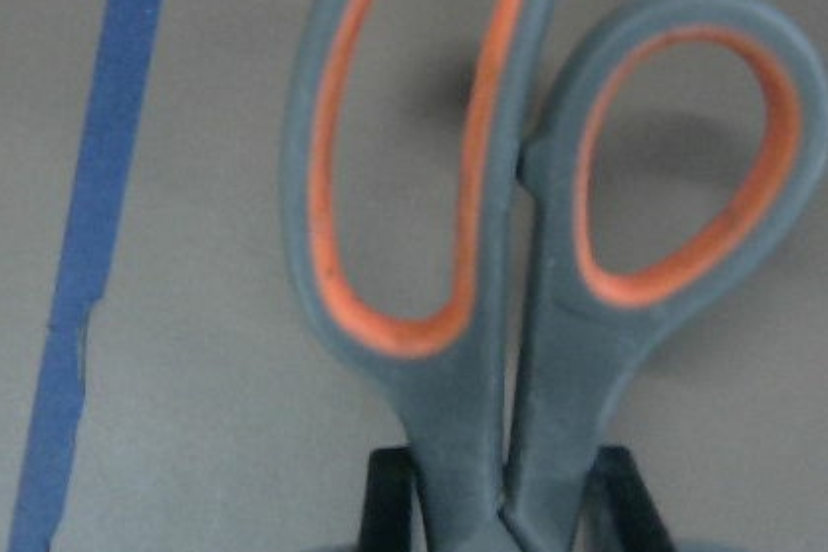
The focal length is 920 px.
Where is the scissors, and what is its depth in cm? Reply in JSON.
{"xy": [499, 521], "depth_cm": 14.6}
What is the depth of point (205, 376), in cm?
18.2
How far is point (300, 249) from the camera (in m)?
0.163
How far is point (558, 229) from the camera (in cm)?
14.8
